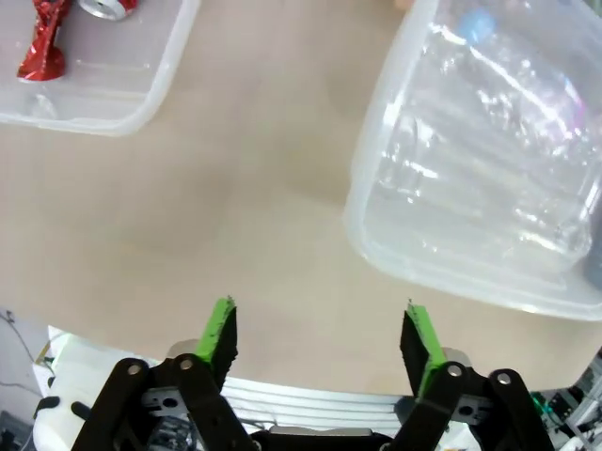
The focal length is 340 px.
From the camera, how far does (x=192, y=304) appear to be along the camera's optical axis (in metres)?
0.355

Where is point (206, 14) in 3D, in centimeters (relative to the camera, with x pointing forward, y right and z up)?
(25.6, -8.5, 19.4)

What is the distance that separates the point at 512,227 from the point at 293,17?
34.9cm

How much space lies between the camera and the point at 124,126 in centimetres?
28.1

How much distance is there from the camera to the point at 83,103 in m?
0.266

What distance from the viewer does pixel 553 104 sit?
1.057ft

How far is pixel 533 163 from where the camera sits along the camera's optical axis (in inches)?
13.66

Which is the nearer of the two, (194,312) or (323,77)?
(323,77)

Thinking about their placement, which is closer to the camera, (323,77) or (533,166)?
(323,77)

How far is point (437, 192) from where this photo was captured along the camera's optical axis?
344 mm

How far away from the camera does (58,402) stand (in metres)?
0.338

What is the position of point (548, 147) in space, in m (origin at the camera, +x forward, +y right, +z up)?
(0.342, 0.313, 0.104)

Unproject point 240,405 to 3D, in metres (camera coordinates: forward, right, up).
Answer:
(0.609, -0.120, -0.347)

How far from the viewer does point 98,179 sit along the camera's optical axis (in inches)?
11.59

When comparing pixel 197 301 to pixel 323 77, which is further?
pixel 197 301

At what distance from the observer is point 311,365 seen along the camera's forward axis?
1.339 ft

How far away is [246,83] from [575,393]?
1815 mm

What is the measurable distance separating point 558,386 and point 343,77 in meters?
0.781

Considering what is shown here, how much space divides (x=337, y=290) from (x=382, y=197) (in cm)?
11.3

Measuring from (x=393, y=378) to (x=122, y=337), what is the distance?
36.4 centimetres

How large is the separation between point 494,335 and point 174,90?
1.712 ft
